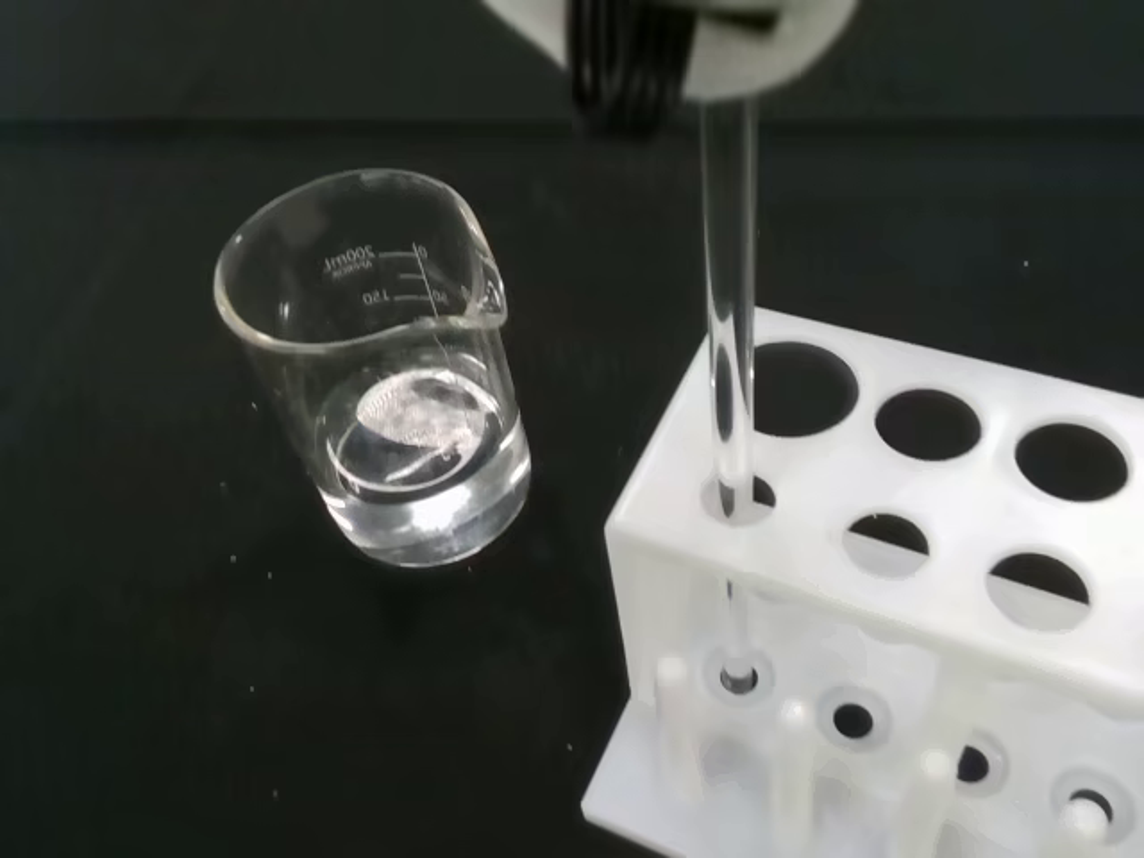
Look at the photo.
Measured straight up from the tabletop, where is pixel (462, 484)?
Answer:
~2.9 cm
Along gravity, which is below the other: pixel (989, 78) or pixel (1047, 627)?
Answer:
pixel (989, 78)
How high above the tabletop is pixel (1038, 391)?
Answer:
~9.0 cm
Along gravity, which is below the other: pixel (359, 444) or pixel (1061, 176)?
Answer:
pixel (1061, 176)
